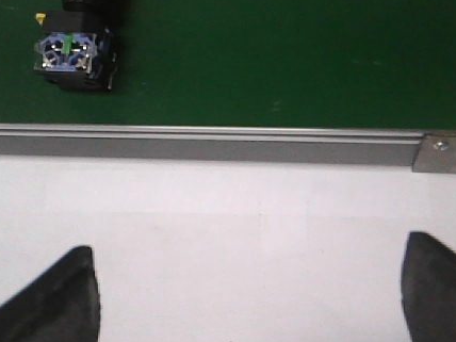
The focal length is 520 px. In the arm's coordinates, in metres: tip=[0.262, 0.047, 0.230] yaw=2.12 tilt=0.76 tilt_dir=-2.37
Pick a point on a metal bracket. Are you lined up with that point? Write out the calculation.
Metal bracket: pixel (451, 152)
Going straight down, the gripper lands at: (328, 318)
Error right in the image ≈ 0.077 m
Error up in the image ≈ 0.080 m
Image right, in the arm's axes = (cos(yaw), sin(yaw)) = (cos(2.12), sin(2.12)) = (-0.522, 0.853)
Image up, in the arm's axes = (-sin(yaw), cos(yaw)) = (-0.853, -0.522)
Move = error right × image right + error up × image up = 0.077 × (-0.522, 0.853) + 0.080 × (-0.853, -0.522) = (-0.108, 0.024) m
Target = tip + move = (0.262, 0.047) + (-0.108, 0.024) = (0.154, 0.071) m
Length of the move = √((-0.108)² + 0.024²) = 0.111 m
Lined up (within 0.02 m)? 0.111 ≥ 0.02, so no
